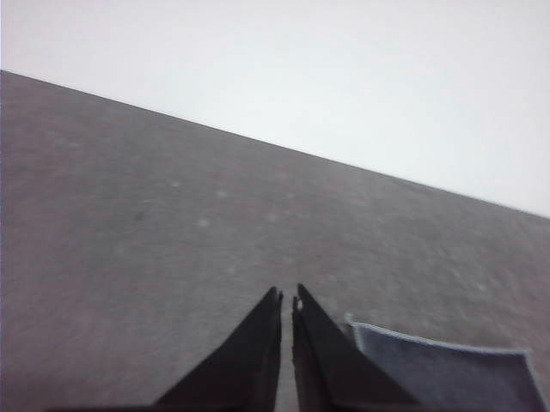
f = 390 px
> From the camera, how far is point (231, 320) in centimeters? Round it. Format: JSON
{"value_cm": 41}
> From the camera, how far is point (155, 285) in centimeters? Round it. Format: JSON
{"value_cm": 41}
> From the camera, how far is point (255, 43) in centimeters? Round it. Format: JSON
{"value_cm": 64}
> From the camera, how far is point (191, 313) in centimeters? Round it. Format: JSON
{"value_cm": 40}
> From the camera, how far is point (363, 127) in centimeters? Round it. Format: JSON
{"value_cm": 74}
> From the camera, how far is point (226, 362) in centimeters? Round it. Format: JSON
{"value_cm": 8}
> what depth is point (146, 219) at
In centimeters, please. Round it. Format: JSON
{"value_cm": 48}
